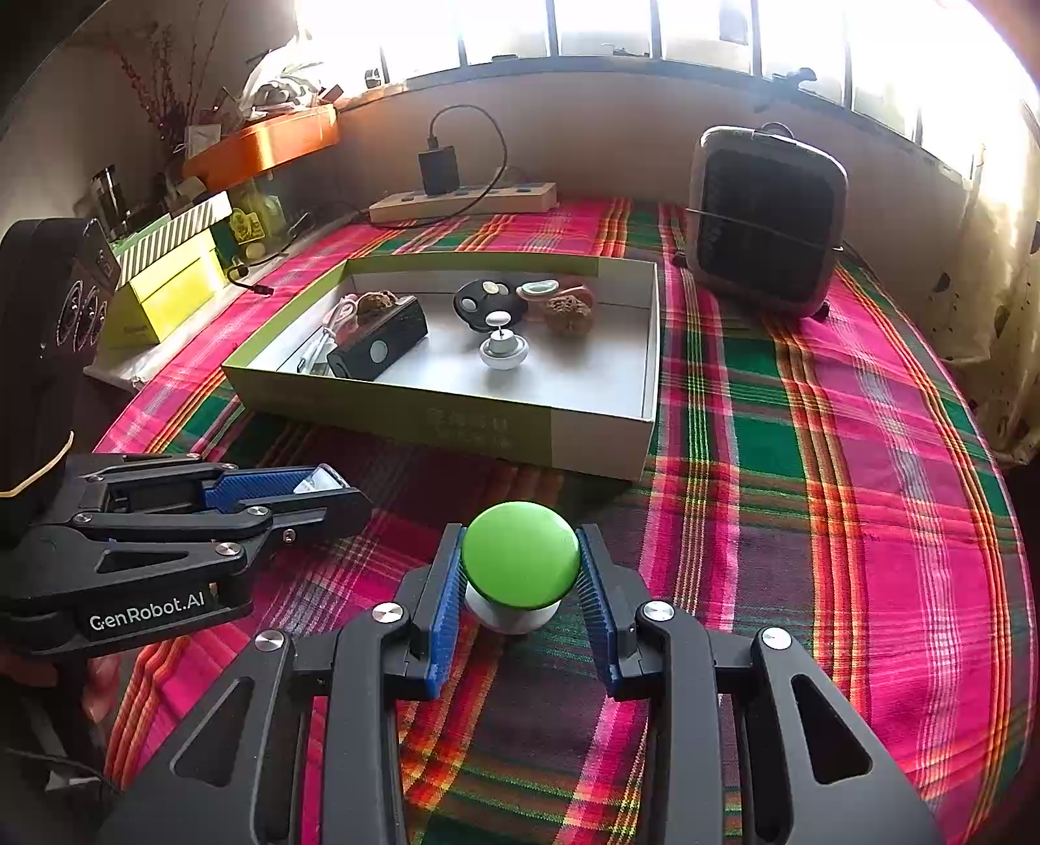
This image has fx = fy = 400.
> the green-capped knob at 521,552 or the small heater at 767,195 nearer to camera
the green-capped knob
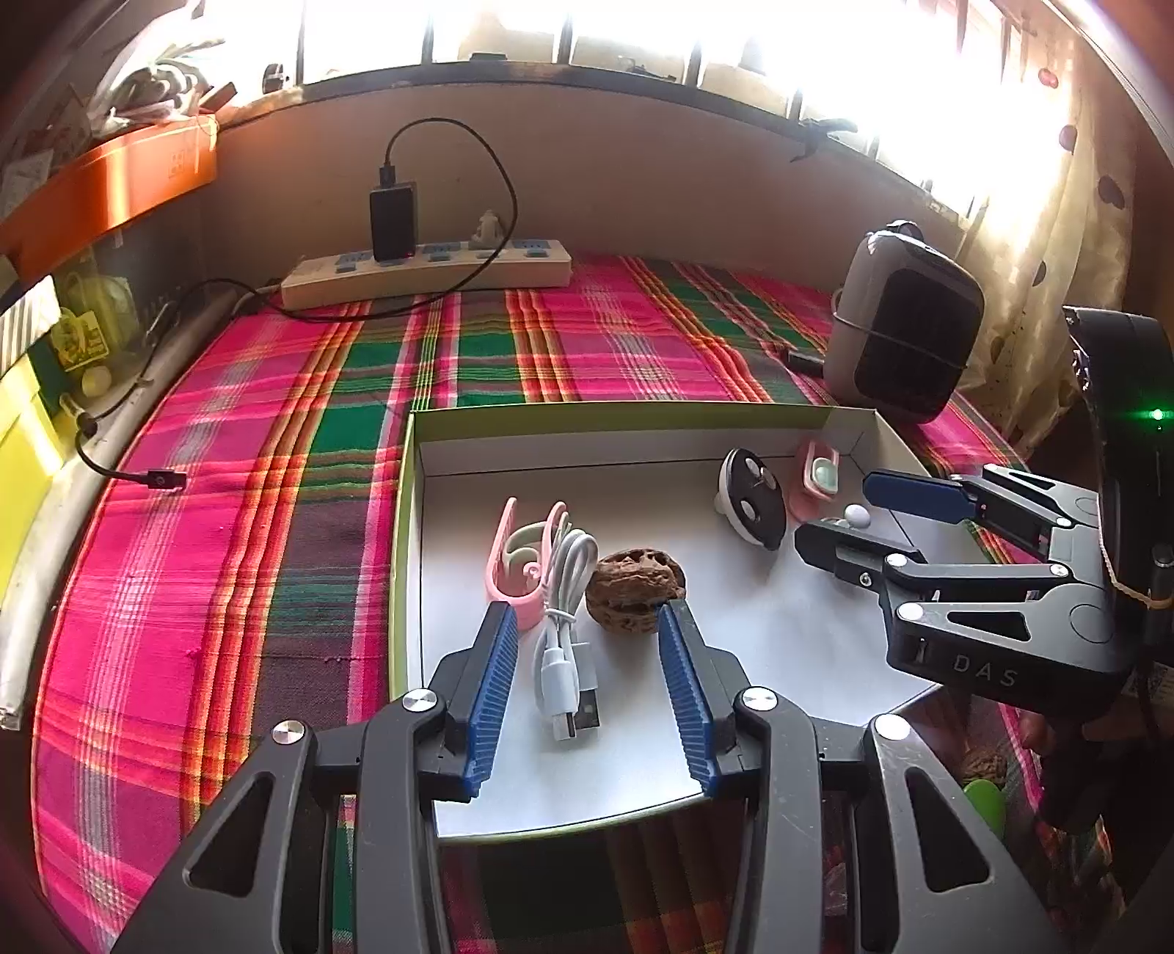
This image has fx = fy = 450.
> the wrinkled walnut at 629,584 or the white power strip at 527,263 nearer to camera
the wrinkled walnut
